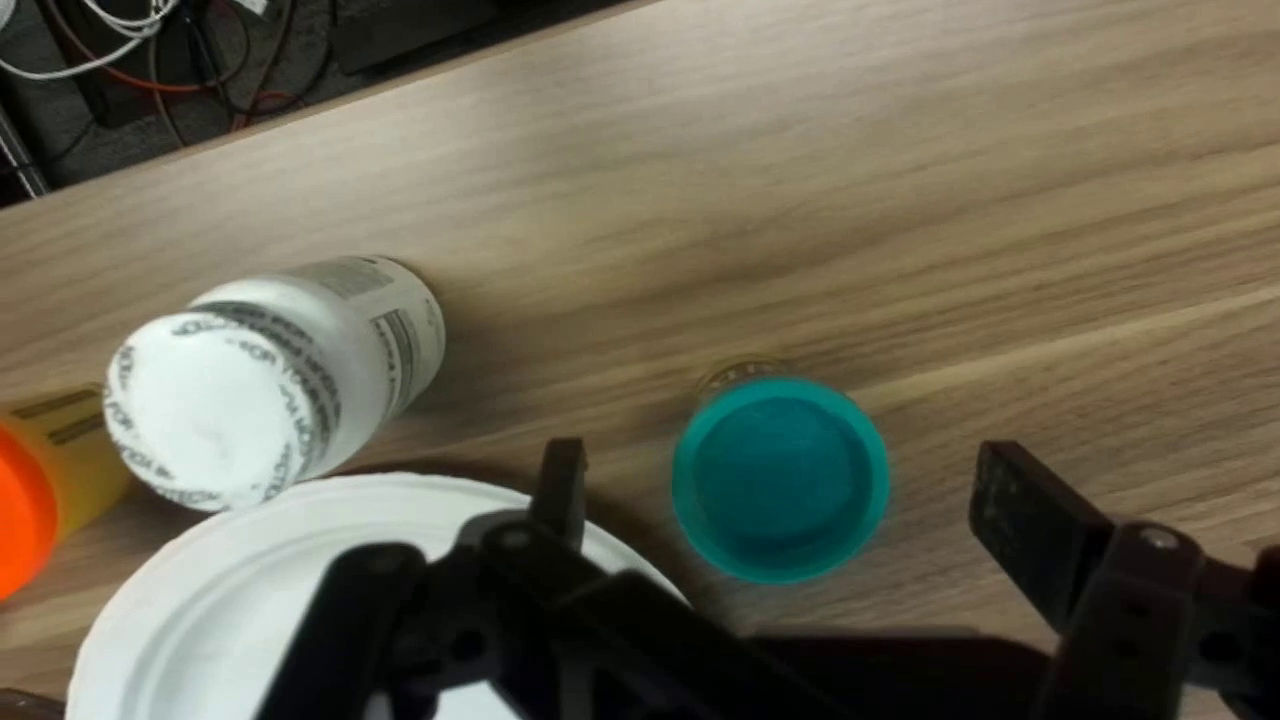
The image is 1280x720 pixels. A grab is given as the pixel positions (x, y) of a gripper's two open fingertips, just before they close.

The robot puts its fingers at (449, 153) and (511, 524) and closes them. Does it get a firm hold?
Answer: No

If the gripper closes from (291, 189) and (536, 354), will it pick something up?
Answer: No

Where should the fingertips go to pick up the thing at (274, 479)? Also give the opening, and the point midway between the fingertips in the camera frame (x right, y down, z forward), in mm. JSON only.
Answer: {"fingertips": [[210, 238], [367, 492]], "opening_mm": 66, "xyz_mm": [-80, 2, 166]}

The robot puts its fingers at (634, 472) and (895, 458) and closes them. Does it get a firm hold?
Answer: Yes

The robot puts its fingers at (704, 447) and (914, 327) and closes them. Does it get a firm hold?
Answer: No

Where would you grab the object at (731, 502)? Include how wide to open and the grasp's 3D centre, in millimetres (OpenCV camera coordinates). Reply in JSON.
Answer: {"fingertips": [[638, 491], [890, 390]], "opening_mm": 73, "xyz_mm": [32, 21, 198]}

